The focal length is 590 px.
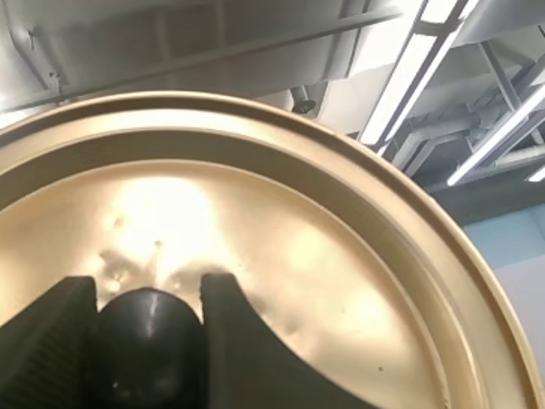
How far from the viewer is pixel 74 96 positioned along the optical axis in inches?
94.71

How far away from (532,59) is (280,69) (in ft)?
7.225

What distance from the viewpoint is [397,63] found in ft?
8.654

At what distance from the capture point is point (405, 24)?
2.507 metres

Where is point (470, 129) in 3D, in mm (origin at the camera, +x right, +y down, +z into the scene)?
(1569, -604, 4764)

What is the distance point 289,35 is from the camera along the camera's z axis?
7.749ft

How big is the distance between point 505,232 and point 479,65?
2.012m

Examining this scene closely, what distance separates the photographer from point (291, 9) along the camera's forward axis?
7.267ft

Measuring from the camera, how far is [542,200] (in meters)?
5.455

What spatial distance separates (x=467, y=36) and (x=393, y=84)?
0.401 metres

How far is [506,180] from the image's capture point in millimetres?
5501

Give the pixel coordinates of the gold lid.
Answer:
(355, 249)

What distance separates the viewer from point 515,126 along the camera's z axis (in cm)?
426.9

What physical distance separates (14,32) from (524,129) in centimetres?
375.3

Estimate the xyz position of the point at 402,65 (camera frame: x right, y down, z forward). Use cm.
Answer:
(58.1, -63.1, 264.9)
